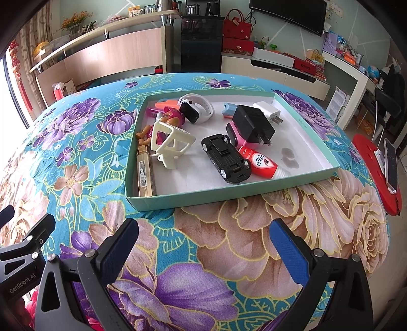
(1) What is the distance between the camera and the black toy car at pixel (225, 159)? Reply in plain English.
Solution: The camera is separated from the black toy car at pixel (225, 159) by 6.9 inches.
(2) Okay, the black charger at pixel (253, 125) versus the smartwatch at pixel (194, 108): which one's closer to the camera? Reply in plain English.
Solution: Looking at the black charger at pixel (253, 125) and the smartwatch at pixel (194, 108), what sits nearer the lens is the black charger.
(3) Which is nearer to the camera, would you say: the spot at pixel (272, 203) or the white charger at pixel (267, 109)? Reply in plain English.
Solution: Of the white charger at pixel (267, 109) and the spot at pixel (272, 203), the one nearer the lens is the spot at pixel (272, 203).
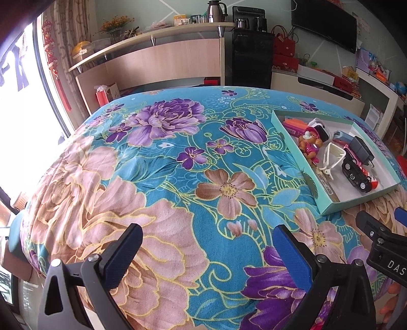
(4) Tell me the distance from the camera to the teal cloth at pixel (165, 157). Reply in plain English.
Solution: Relative to the camera, the teal cloth at pixel (165, 157) sits at a depth of 9.4 inches.
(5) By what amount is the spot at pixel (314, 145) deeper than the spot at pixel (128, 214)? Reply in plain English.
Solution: The additional distance from the camera to the spot at pixel (314, 145), beyond the spot at pixel (128, 214), is 1.1 inches.
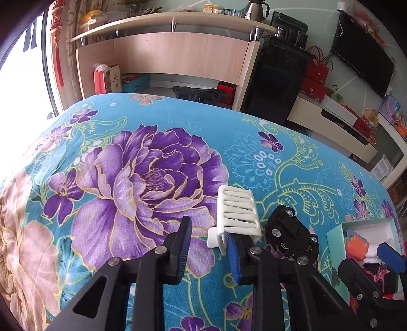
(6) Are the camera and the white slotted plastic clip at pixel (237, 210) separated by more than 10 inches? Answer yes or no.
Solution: no
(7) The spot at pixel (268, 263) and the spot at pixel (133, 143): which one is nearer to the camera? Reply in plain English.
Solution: For the spot at pixel (268, 263) versus the spot at pixel (133, 143), closer to the camera is the spot at pixel (268, 263).
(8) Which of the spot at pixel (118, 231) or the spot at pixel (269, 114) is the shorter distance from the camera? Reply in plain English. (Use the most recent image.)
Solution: Looking at the spot at pixel (118, 231) and the spot at pixel (269, 114), what sits nearer the lens is the spot at pixel (118, 231).
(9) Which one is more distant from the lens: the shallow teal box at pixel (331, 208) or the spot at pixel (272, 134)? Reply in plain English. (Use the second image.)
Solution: Of the shallow teal box at pixel (331, 208) and the spot at pixel (272, 134), the camera is farther from the spot at pixel (272, 134).
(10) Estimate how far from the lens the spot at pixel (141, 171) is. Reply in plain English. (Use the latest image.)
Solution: The spot at pixel (141, 171) is at a depth of 6.7 inches.
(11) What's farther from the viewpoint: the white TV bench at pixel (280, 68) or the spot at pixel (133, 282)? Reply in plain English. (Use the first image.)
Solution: Of the white TV bench at pixel (280, 68) and the spot at pixel (133, 282), the camera is farther from the white TV bench at pixel (280, 68).
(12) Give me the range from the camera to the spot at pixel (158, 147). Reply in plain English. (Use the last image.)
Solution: The spot at pixel (158, 147) lies at roughly 7.9 inches from the camera.
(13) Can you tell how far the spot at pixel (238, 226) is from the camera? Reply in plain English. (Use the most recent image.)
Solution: The estimated depth of the spot at pixel (238, 226) from the camera is 4.1 inches.
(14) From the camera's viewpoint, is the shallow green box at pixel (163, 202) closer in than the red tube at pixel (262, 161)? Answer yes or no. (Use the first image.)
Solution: yes
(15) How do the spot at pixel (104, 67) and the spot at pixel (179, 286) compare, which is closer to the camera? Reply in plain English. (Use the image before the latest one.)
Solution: For the spot at pixel (104, 67) versus the spot at pixel (179, 286), closer to the camera is the spot at pixel (179, 286).
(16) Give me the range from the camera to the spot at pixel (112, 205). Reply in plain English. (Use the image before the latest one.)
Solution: The camera sees the spot at pixel (112, 205) at a depth of 7.3 inches.
